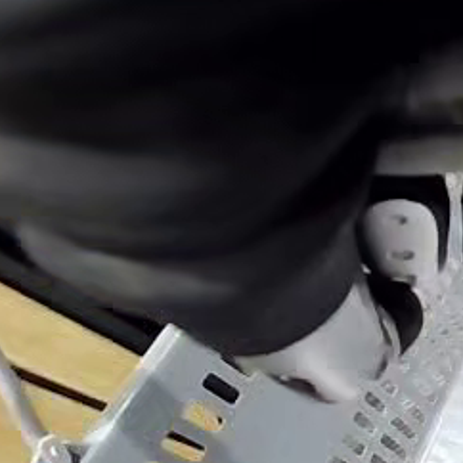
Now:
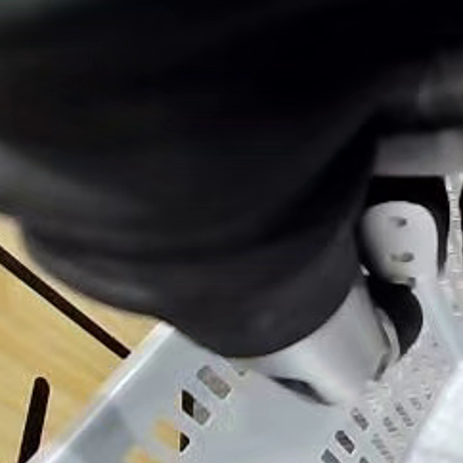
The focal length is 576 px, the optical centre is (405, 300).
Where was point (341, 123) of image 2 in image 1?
on the gripper
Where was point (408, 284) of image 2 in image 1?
on the gripper
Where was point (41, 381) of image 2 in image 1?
out of view
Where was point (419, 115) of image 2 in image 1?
on the gripper
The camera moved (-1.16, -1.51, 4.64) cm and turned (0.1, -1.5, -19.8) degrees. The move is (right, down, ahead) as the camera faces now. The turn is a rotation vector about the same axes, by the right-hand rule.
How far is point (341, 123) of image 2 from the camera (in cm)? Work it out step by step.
In image 1: it moves with the camera, so can't triangulate
Estimated depth ~ 6.1 cm
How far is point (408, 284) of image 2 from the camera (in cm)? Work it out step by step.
In image 1: it moves with the camera, so can't triangulate
Estimated depth ~ 10.1 cm
